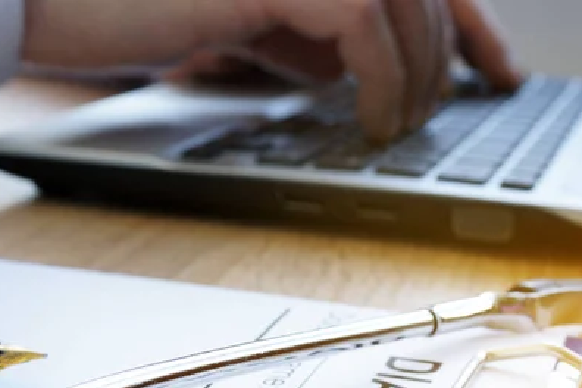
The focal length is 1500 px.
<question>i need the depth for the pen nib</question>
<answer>37.5 centimetres</answer>
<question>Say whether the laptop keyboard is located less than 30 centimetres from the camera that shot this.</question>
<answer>No</answer>
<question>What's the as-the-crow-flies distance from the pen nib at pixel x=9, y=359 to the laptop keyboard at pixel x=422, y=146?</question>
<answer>21.8 centimetres</answer>
